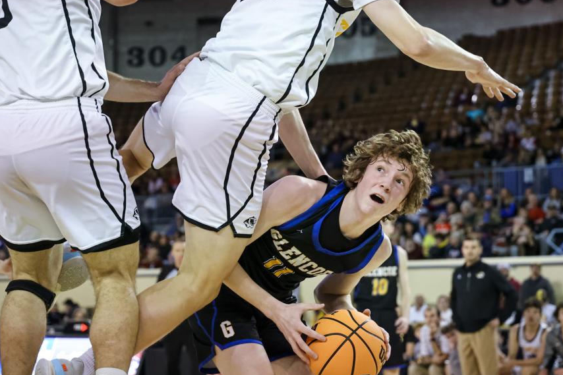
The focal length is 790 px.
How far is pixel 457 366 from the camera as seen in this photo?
1051 cm

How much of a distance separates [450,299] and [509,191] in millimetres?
4723

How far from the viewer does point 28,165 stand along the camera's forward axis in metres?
3.43

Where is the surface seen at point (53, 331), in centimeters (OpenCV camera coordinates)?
(-240, 152, 837)

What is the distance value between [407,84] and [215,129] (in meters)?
20.3

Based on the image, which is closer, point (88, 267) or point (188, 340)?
point (88, 267)

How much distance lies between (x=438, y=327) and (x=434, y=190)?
606cm

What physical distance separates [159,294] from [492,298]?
6951 millimetres

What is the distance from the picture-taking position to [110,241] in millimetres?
3486

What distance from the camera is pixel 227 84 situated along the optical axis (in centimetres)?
374

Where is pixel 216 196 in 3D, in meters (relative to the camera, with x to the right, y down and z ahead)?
(-0.30, 0.04, 3.67)

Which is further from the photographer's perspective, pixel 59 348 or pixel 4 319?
pixel 59 348

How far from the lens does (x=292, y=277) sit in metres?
4.42

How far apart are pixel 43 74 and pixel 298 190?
1389 mm

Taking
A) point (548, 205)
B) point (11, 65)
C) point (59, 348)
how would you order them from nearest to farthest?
point (11, 65), point (59, 348), point (548, 205)

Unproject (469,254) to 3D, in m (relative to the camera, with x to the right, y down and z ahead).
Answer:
(2.38, 0.85, 9.97)

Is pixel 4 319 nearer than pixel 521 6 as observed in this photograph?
Yes

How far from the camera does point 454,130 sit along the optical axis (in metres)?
18.7

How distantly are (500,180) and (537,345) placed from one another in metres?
5.14

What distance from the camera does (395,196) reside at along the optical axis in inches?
163

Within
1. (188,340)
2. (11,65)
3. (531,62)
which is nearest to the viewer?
(11,65)

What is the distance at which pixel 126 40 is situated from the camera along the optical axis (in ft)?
90.4

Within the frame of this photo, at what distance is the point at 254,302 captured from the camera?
3.99 metres
